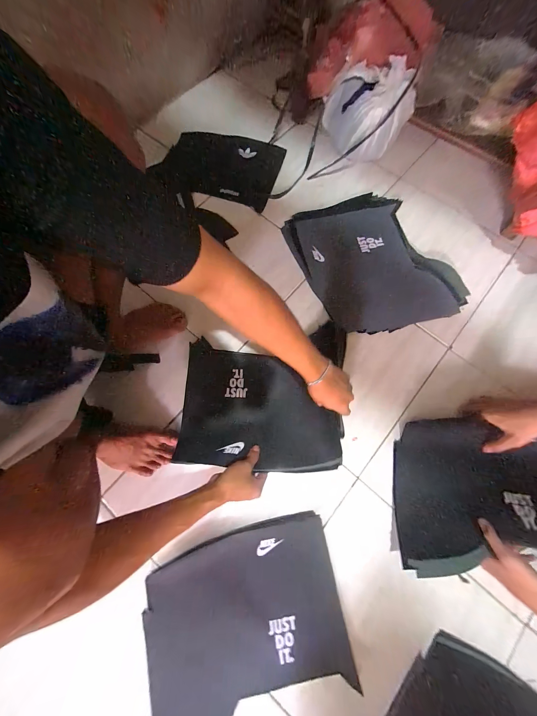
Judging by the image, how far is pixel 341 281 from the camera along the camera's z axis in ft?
2.15

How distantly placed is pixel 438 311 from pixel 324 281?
0.30 m

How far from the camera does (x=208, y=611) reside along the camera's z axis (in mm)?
465

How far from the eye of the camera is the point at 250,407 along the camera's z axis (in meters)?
0.56

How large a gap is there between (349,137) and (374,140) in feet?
0.24

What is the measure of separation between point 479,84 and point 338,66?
389 mm

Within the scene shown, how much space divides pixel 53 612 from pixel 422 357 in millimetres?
769

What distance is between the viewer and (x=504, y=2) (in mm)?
548

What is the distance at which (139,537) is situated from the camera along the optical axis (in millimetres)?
359

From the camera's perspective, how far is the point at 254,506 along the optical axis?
0.53m

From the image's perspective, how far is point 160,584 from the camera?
0.48 meters

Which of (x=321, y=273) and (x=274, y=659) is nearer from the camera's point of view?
(x=274, y=659)

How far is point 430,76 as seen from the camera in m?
0.67

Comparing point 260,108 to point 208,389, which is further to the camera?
point 260,108

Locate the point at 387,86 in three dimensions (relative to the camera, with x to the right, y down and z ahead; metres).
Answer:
(0.295, -0.670, 0.605)

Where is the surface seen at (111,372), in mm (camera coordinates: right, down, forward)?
(-352, 33, 549)

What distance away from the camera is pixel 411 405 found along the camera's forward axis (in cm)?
59.1

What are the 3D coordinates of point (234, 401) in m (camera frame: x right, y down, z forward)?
(-0.080, 0.102, 0.571)

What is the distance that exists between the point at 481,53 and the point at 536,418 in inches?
35.62

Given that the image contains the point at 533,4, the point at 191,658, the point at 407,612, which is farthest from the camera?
the point at 533,4

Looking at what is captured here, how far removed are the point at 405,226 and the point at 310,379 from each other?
58.0 cm

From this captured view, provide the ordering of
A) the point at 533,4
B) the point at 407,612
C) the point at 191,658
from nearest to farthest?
the point at 191,658, the point at 407,612, the point at 533,4
